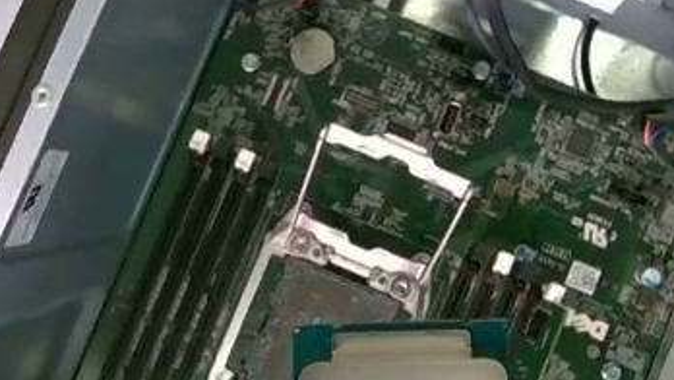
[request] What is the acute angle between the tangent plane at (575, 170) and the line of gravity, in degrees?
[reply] 89 degrees
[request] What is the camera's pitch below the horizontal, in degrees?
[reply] 87 degrees
